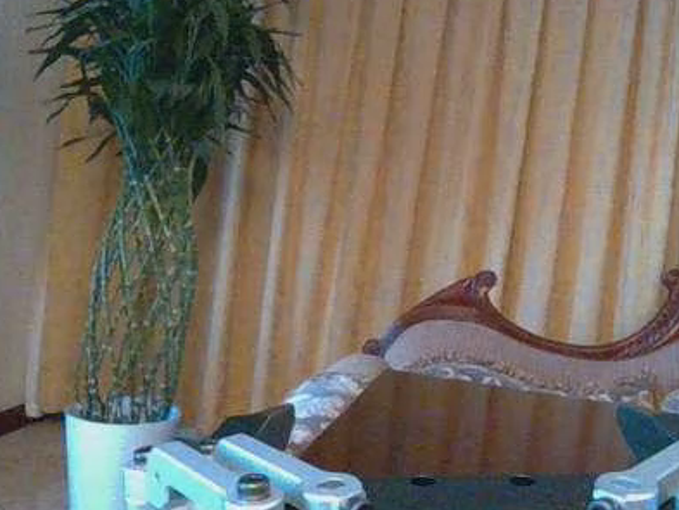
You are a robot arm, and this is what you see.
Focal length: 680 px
From the viewpoint of this photo, the surface at (375, 382) is 0.8 m away.
From the viewpoint of this photo, the surface at (574, 251) is 2.5 m away.
From the viewpoint of this photo, the surface at (102, 180) is 2.9 m away.
From the viewpoint of this photo, the surface at (508, 241) is 2.5 m away.
